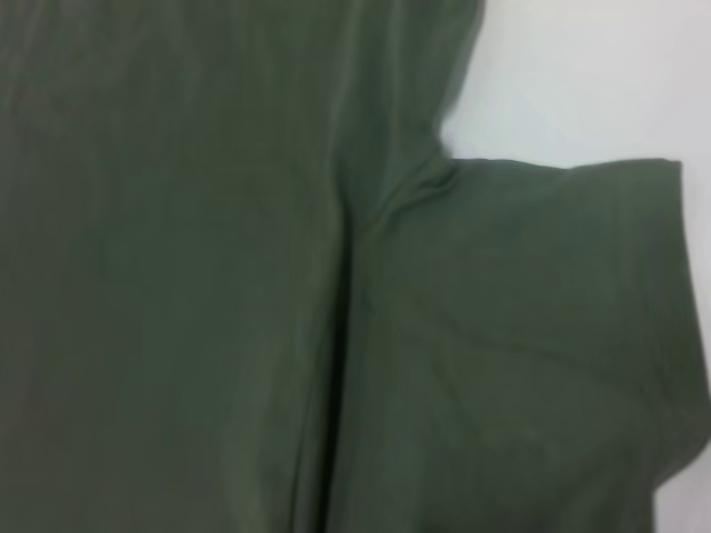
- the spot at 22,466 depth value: 26.2 cm
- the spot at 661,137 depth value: 23.4 cm
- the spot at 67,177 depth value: 31.7 cm
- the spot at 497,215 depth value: 24.0 cm
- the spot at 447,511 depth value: 20.9 cm
